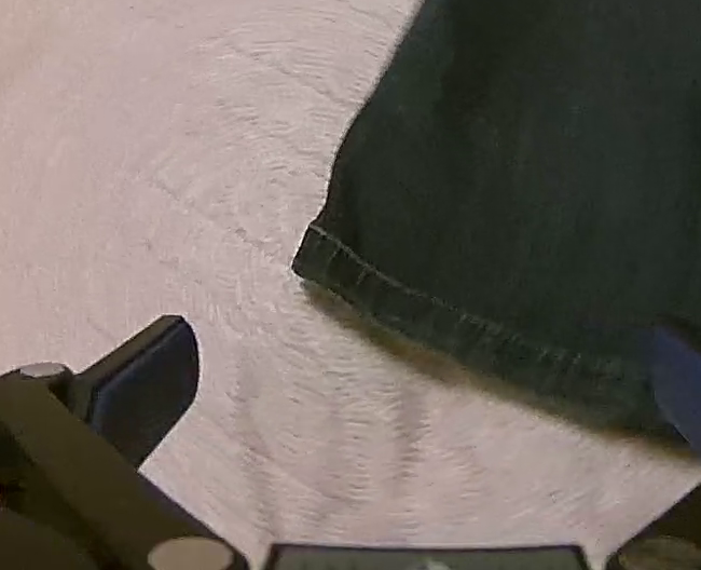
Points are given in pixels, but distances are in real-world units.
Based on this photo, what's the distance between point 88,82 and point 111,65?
1.4 centimetres.
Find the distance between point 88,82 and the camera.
37.2 centimetres.
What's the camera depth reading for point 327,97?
33.6 centimetres.
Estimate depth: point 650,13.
29.4 centimetres.
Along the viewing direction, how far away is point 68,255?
34.5 centimetres.
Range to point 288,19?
35.5 centimetres.
